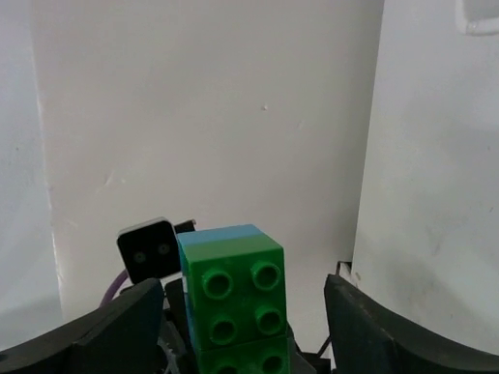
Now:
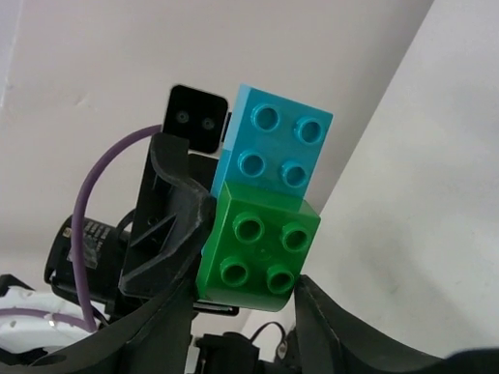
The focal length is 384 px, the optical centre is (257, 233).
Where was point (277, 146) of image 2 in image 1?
moved
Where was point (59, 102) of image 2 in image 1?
[92, 187]
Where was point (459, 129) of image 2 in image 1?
[445, 51]
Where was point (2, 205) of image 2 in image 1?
[76, 292]
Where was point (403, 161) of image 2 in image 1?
[409, 113]
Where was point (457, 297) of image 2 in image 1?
[495, 226]
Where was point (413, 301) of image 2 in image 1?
[457, 251]
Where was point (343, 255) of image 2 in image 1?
[387, 234]
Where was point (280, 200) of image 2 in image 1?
moved
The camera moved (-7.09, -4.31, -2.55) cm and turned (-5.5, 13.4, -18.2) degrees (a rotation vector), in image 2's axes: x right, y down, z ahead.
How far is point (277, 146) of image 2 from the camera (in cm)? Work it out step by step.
In image 1: it moved, so can't triangulate
Estimated depth ~ 13.1 cm
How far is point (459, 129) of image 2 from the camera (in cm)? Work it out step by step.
In image 1: (445, 51)
Lens distortion: small
Corrected for the turn = (445, 51) rotated by (5.5, -13.4, 18.2) degrees = (399, 76)
Shift in x = 399 - 459 = -60 px
Pixels from centre = 399 - 257 = 142 px
Depth = (focal length * move right - pixels from centre * move ahead) / shift = (384 * (-7.09) - 142 * (-2.55)) / (-60) = (-2722.56 - (-362.1)) / (-60) = -2360.46 / (-60) = 39.3 cm
